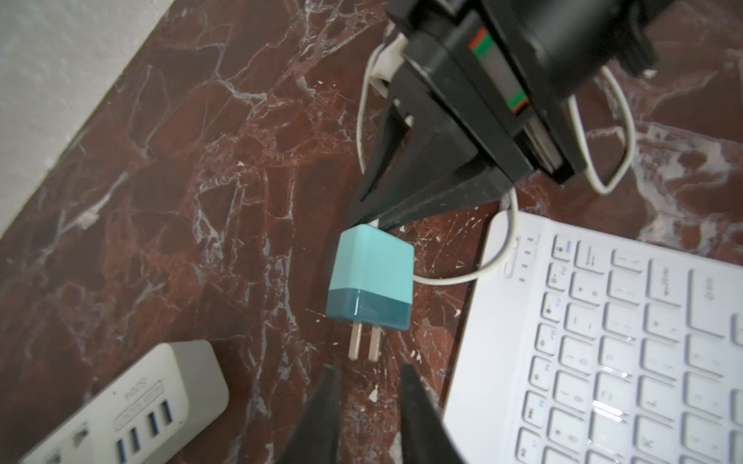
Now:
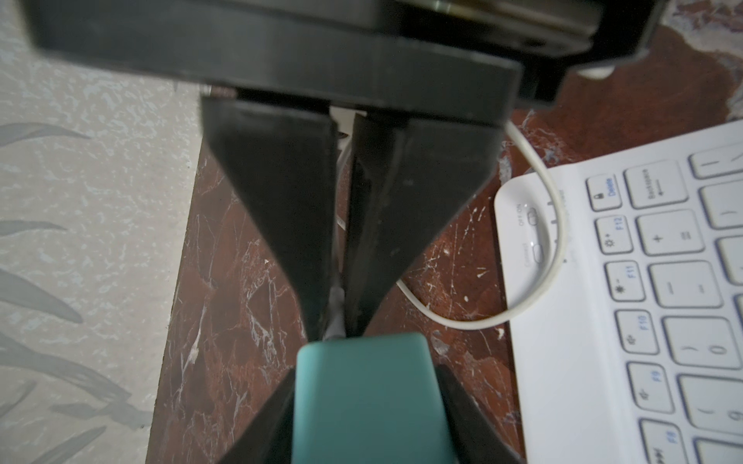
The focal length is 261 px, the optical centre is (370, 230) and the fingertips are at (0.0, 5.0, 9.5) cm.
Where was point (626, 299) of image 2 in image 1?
[549, 318]
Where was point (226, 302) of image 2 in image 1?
[165, 182]
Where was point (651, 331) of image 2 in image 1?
[555, 341]
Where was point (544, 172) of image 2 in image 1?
[532, 216]
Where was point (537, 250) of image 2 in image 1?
[509, 266]
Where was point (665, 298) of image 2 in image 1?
[570, 325]
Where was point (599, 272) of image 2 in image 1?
[540, 296]
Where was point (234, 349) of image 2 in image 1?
[160, 235]
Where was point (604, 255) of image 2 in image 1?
[547, 287]
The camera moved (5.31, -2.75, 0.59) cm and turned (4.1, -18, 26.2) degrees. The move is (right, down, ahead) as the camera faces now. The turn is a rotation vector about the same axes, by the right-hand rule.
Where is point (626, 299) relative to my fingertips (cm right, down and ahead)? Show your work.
Same point in image 1: (549, 318)
Lens distortion: small
Without the rotation = (549, 318) rotated by (-4.1, 18, -26.2) degrees = (752, 228)
Parallax in x = 752 - 626 = 126 px
Pixels from centre = 752 - 370 = 382 px
Depth = (focal length × move right - pixels from centre × move ahead) / parallax = (261 × 5.31 - 382 × 0.59) / 126 = (1385.91 - 225.38) / 126 = 1160.53 / 126 = 9.2 cm
Right of the camera ≈ 9.1 cm
Down from the camera ≈ 2.3 cm
Offset = (right, down, depth) - fingertips = (9.1, 2.3, 9.2) - (0.0, 5.0, 9.5) = (9.1, -2.7, -0.3) cm
If I closed now, would that point be between the fingertips? no
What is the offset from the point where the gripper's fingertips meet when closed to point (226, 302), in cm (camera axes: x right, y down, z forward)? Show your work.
Same point in image 1: (165, 182)
Lens distortion: small
Without the rotation = (165, 182) rotated by (-4.1, 18, -26.2) degrees = (276, 270)
Parallax in x = 276 - 226 = 50 px
Pixels from centre = 276 - 370 = -94 px
Depth = (focal length × move right - pixels from centre × move ahead) / parallax = (261 × 5.31 - (-94) × 0.59) / 50 = (1385.91 - (-55.46)) / 50 = 1441.37 / 50 = 28.8 cm
Right of the camera ≈ -15.9 cm
Down from the camera ≈ 7.4 cm
Offset = (right, down, depth) - fingertips = (-15.9, 7.4, 28.8) - (0.0, 5.0, 9.5) = (-15.9, 2.4, 19.3) cm
If I closed now, would that point be between the fingertips? no
